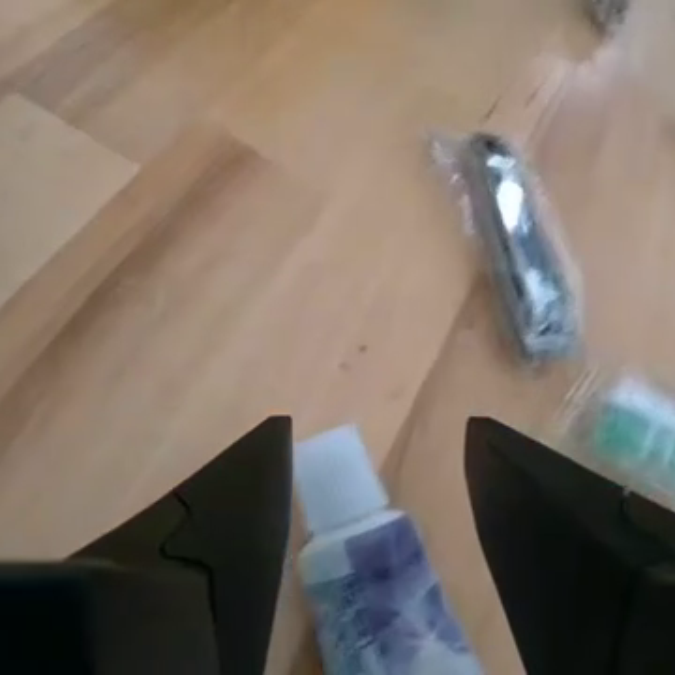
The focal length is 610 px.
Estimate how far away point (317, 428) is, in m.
0.144
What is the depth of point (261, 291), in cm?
15.6
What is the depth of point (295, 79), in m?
0.193
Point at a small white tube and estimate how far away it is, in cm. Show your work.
Pixel: (360, 561)
Edge pixels: (308, 595), (422, 543)
Span in pixels = sqrt((422 - 308)^2 + (595 - 543)^2) = 125 px
Actual span ≈ 2.5 cm
Depth = focal length * actual span / span in pixels = 610 * 2.5 / 125 = 12.2 cm
